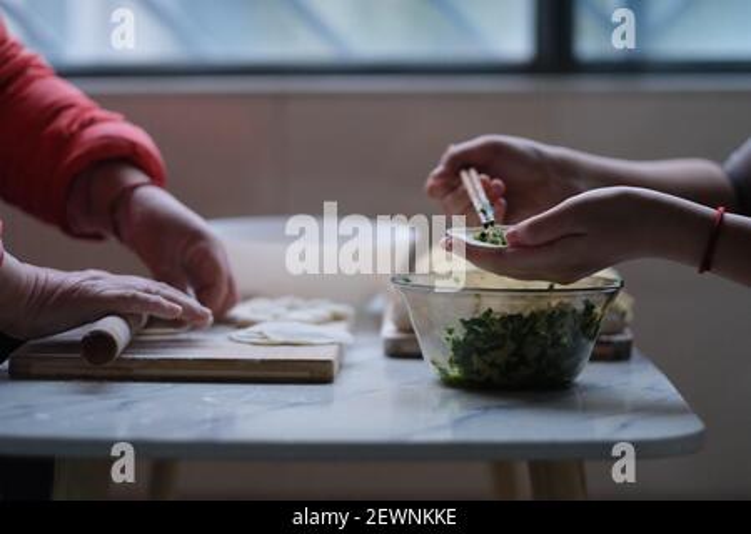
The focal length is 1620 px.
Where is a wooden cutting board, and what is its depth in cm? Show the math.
Location: (179, 359)
Endpoints: (12, 359), (339, 359)
Size in pixels = 339 - 12 = 327 px
Real size: about 31.1 cm
Depth = focal length * real size / size in pixels = 1620 * 31.1 / 327 = 154.1 cm
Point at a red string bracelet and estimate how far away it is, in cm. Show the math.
Location: (713, 241)
Endpoints: (703, 272), (721, 207)
Size in pixels = sqrt((721 - 703)^2 + (272 - 207)^2) = 67 px
Real size: about 6.2 cm
Depth = focal length * real size / size in pixels = 1620 * 6.2 / 67 = 149.9 cm
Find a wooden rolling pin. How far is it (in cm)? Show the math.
Location: (109, 337)
Endpoints: (82, 356), (144, 316)
Size in pixels = sqrt((144 - 82)^2 + (356 - 316)^2) = 74 px
Real size: about 6.9 cm
Depth = focal length * real size / size in pixels = 1620 * 6.9 / 74 = 151.1 cm
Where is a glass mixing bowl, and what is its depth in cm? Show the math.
Location: (506, 327)
Endpoints: (413, 326), (598, 331)
Size in pixels = sqrt((598 - 413)^2 + (331 - 326)^2) = 185 px
Real size: about 17.1 cm
Depth = focal length * real size / size in pixels = 1620 * 17.1 / 185 = 149.7 cm
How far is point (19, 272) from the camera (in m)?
1.572
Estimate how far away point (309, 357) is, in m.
1.541
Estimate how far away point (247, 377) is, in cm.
153.2
